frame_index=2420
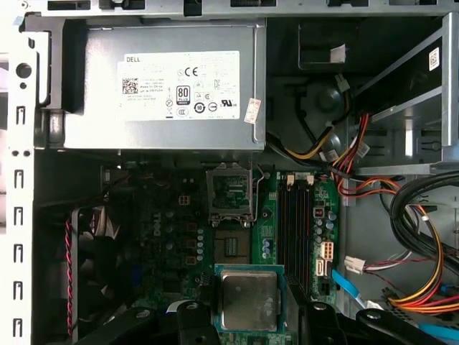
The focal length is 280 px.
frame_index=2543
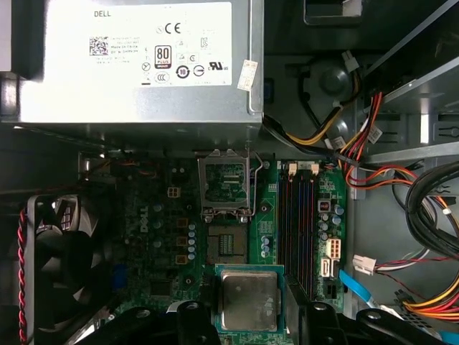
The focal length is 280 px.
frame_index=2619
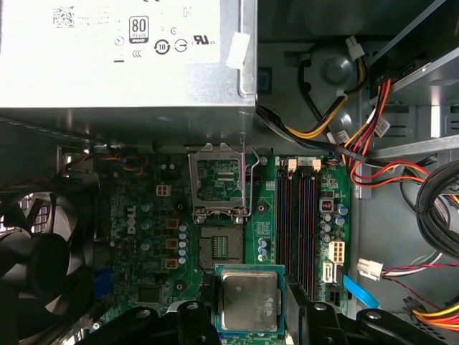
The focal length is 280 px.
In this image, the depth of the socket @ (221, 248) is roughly 0.26 m.
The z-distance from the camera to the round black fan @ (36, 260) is 0.16 m.
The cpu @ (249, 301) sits 0.15 m from the camera.
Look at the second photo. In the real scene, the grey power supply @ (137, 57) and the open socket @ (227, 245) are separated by 0.19 m, point to point.
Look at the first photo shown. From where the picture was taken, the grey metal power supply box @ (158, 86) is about 0.18 m away.
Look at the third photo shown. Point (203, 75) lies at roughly 0.12 m from the camera.
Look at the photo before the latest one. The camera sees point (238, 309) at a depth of 0.15 m.
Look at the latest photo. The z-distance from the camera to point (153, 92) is 0.12 m.
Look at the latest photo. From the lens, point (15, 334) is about 0.15 m away.
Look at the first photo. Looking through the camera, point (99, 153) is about 0.23 m away.
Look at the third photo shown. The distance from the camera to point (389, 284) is 0.26 m.
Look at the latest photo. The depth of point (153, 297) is 0.26 m.
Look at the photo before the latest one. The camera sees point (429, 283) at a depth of 0.28 m.
